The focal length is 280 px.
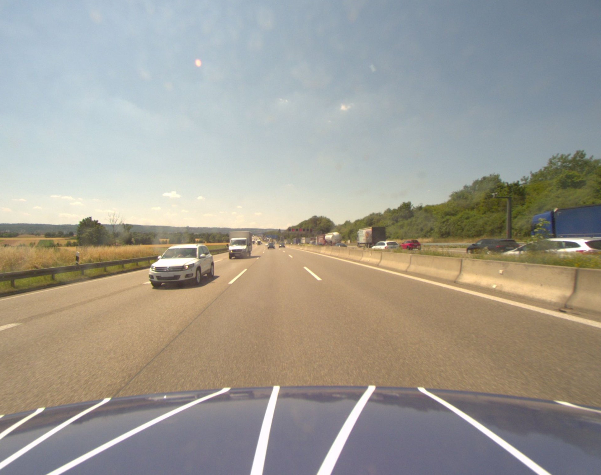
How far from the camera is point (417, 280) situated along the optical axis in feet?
37.5

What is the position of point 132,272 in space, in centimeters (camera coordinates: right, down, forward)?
(-1129, 236, 1781)

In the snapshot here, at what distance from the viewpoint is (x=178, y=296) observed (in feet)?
29.5

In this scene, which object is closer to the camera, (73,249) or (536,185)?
(73,249)

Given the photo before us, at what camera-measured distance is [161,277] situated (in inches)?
387

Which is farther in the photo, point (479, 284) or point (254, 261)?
point (254, 261)

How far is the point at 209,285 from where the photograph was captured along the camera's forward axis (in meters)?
11.2

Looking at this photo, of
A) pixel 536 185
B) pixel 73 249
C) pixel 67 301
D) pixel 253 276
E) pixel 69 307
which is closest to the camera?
pixel 69 307

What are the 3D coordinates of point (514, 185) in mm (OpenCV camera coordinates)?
(37069, -8941, 53431)

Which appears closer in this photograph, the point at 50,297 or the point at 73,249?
the point at 50,297

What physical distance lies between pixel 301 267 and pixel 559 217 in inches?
1048

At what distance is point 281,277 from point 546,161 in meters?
72.3

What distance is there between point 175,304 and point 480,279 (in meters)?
8.93

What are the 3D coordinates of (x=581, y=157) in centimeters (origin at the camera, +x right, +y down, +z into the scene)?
(5113, -1452, 5728)

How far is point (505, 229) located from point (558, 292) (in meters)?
49.5

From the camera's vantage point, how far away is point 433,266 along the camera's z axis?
1134 centimetres

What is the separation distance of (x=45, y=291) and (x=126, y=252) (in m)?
14.3

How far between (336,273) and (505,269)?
7.49 metres

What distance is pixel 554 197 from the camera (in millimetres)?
45961

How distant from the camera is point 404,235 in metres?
77.6

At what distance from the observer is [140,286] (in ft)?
37.7

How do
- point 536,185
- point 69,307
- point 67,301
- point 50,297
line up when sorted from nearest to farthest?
1. point 69,307
2. point 67,301
3. point 50,297
4. point 536,185

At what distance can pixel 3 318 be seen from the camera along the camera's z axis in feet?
21.4
